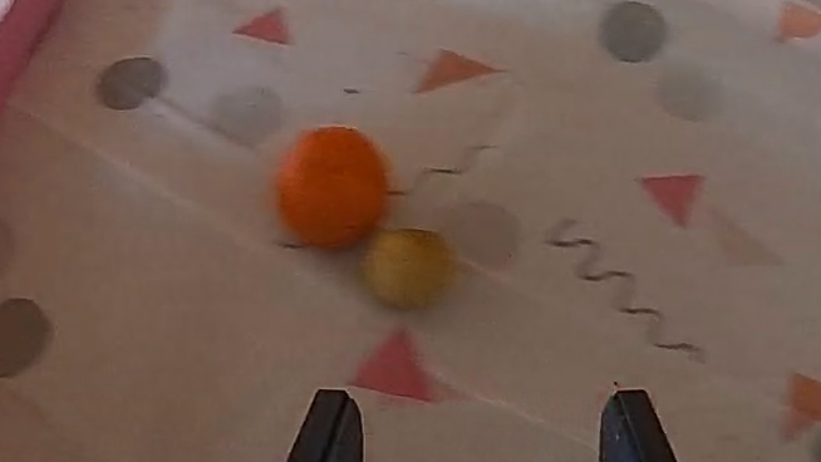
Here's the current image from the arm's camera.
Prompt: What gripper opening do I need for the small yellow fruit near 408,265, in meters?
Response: 0.031m

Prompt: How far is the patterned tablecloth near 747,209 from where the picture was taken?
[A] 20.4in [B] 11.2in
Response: [B]

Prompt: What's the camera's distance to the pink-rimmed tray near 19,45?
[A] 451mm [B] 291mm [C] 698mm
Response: [B]

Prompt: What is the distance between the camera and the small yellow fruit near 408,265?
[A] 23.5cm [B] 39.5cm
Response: [A]

